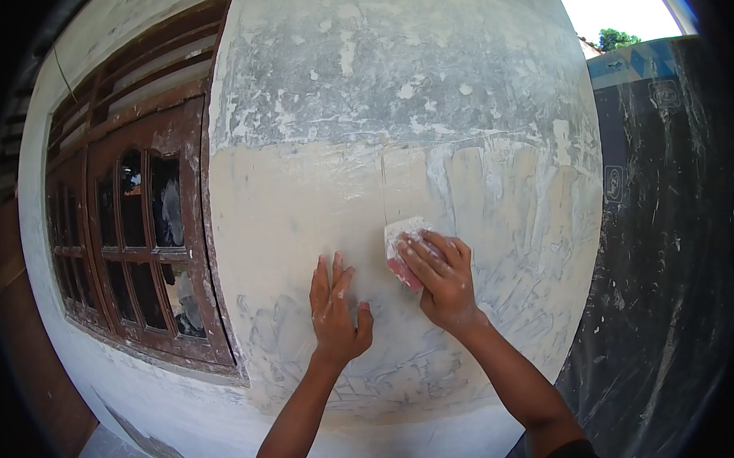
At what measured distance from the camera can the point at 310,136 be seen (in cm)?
36.7

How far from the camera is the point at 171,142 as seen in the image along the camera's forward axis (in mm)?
374

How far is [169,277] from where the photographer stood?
433 mm

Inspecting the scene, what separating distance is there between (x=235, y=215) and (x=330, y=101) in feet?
0.804

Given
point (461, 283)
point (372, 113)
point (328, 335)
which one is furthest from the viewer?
point (372, 113)

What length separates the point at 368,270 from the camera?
41.5cm

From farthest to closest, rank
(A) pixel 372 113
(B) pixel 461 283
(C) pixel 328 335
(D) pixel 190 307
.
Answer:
(D) pixel 190 307 > (A) pixel 372 113 > (C) pixel 328 335 > (B) pixel 461 283

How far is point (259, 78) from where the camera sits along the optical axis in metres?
0.338

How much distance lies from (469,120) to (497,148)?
0.074 m

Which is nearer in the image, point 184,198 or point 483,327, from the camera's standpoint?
point 483,327

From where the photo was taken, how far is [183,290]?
1.451 feet

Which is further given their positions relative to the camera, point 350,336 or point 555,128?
point 555,128

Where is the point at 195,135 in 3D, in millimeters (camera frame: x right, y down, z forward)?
(-339, -185, 378)

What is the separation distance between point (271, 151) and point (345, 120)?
0.129 meters

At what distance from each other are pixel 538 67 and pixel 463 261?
1.558 ft

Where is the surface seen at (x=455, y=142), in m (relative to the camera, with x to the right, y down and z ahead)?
(0.150, -0.148, 0.386)

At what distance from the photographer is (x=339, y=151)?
377 mm

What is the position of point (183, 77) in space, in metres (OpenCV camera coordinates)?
(-0.456, -0.377, 0.397)

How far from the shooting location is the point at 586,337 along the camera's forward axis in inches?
17.35

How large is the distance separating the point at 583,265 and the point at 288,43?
823 mm

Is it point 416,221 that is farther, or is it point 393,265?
point 416,221

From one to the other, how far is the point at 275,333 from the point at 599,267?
810 mm

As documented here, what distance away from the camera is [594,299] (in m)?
0.443
